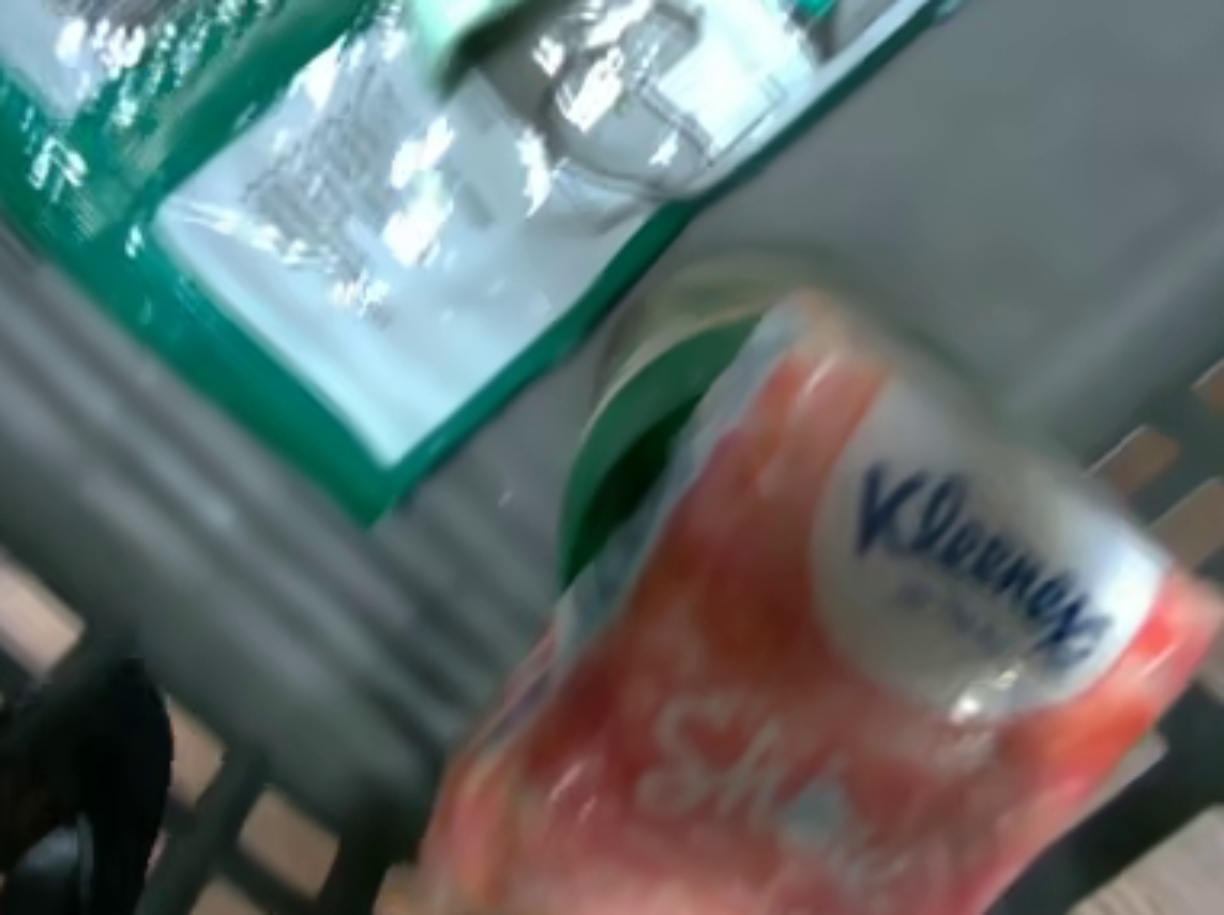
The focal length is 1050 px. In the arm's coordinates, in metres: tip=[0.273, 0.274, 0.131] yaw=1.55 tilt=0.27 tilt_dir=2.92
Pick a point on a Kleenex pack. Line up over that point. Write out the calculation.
Kleenex pack: pixel (933, 598)
Spot straight below the gripper: (702, 691)
Gap right in the picture ≈ 0.021 m
Gap up in the picture ≈ 0.010 m
Picture right, in the arm's axes = (cos(yaw), sin(yaw)) = (cos(1.55), sin(1.55)) = (0.021, 1.000)
Picture up, in the arm's axes = (-sin(yaw), cos(yaw)) = (-1.000, 0.021)
Move = gap right * picture right + gap up * picture up = 0.021 * (0.021, 1.000) + 0.010 * (-1.000, 0.021) = (-0.010, 0.021) m
Target = tip + move = (0.273, 0.274) + (-0.010, 0.021) = (0.263, 0.295) m
Distance to move = sqrt((-0.010)^2 + 0.021^2) = 0.023 m
Lined up already (within 0.02 m)? 0.023 >= 0.02, so no
